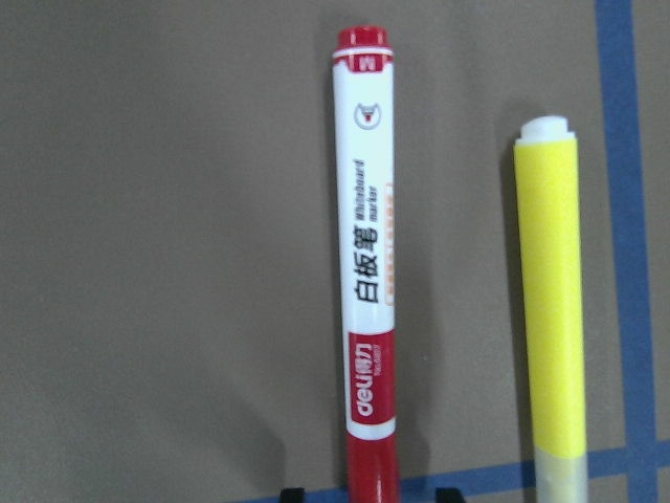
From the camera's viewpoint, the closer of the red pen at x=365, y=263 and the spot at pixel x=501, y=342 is the red pen at x=365, y=263.
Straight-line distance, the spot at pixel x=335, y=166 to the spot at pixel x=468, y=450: 10.2 centimetres.
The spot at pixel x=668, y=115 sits 13.8 centimetres from the camera.
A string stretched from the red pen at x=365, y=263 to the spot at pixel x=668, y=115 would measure 9.7 centimetres.
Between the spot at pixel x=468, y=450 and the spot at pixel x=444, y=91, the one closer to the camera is the spot at pixel x=444, y=91.
